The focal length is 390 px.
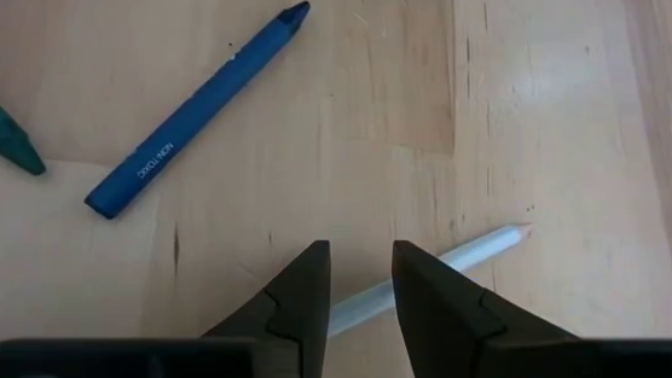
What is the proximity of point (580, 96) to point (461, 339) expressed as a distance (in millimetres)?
153

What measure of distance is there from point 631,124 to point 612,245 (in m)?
0.064

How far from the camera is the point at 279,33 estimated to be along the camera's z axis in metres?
0.116

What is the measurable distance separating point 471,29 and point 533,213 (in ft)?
0.251

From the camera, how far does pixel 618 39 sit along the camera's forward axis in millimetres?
196

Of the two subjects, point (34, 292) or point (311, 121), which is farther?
point (311, 121)

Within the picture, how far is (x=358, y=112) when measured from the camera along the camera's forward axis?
0.127 meters

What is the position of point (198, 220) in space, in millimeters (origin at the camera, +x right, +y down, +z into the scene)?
(-36, 8, 101)

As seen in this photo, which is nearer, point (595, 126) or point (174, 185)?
point (174, 185)

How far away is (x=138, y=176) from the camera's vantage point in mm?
93

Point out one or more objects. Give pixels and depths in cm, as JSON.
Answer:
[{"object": "thin white stick", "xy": [465, 253], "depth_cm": 12.8}]

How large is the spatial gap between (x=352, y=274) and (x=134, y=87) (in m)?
0.079

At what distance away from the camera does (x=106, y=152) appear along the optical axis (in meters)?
0.097

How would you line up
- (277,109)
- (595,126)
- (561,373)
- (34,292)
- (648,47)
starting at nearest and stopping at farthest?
(561,373)
(34,292)
(277,109)
(595,126)
(648,47)

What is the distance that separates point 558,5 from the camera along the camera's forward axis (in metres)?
0.183

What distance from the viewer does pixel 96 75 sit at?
0.328 feet

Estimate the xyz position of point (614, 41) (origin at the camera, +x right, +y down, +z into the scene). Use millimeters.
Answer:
(138, -73, 194)

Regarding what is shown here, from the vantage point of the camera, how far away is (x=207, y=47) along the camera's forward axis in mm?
113
